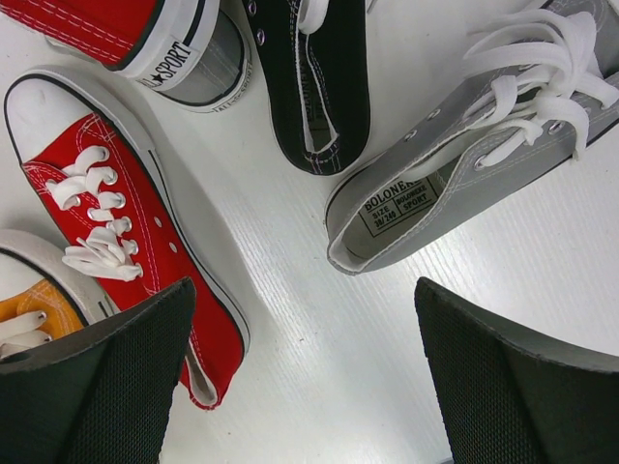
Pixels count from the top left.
Q1. Which side should I shove the grey sneaker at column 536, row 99 from, left or right, so it slides out of the frame across the closer side edge?
A: right B: left
A1. B

Q2. From the camera's view, to sweep the red shoe at column 84, row 150 away from the gripper, do you sweep to the right?
A: yes B: no
A2. B

Q3. Compared with the right side of the image, does the left side show less or more of the red shoe at column 84, row 150?
A: more B: less
A3. A

Q4. If the grey sneaker and the black shoe at column 314, row 68 exchange spots in this image, where does the grey sneaker sit relative to the black shoe at column 314, row 68, right or left?
A: right B: left
A4. B

